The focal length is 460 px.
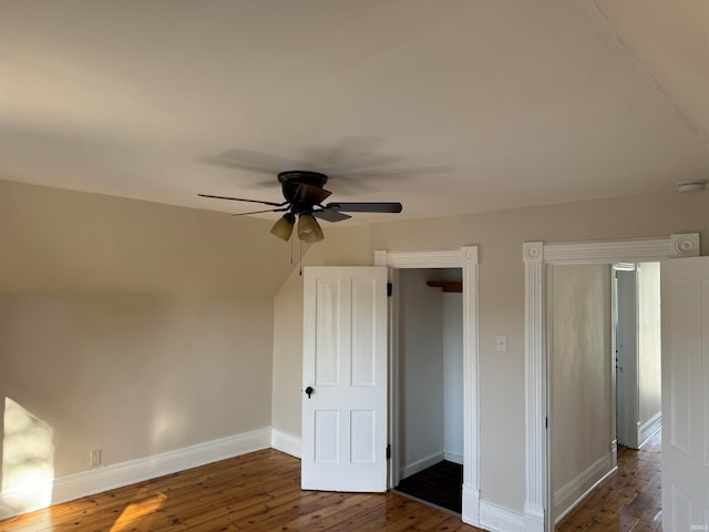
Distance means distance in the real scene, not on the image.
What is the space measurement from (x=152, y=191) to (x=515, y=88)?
259cm

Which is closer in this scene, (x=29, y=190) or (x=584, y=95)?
(x=584, y=95)

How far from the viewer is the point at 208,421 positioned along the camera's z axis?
497cm

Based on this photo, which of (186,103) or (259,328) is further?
(259,328)

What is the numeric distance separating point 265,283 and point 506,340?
108 inches

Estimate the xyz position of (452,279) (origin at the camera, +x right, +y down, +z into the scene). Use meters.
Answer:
(1.09, 0.15, 5.14)

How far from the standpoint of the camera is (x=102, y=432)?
13.9 ft

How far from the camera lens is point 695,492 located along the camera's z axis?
2498 millimetres

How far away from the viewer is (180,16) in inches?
42.2

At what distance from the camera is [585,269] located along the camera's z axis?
175 inches

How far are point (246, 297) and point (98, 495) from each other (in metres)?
2.29

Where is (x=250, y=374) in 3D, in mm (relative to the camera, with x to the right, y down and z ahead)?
(-1192, 1243, 5336)

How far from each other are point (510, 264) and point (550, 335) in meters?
0.60

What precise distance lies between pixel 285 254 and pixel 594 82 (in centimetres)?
392

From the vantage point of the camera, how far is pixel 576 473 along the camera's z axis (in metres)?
4.21

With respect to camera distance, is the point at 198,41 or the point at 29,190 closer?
the point at 198,41

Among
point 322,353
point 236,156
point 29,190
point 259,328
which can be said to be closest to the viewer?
point 236,156

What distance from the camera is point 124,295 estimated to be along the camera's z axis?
4.38 meters

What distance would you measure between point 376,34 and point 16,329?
13.2ft

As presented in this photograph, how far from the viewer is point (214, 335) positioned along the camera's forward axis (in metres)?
5.03

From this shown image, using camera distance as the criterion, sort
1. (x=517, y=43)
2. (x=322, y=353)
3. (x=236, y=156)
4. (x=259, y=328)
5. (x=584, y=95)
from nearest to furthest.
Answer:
(x=517, y=43) < (x=584, y=95) < (x=236, y=156) < (x=322, y=353) < (x=259, y=328)

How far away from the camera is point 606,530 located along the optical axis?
3.72 meters

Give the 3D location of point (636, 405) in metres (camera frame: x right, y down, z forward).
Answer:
(3.35, 1.65, 5.52)
